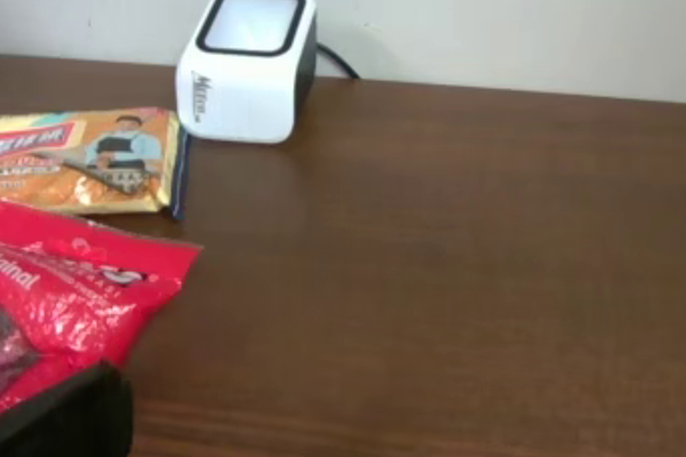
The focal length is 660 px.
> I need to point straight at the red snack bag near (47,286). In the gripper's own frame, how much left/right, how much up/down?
Left by 175 millimeters, down by 98 millimeters.
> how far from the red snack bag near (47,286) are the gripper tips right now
259 millimeters.
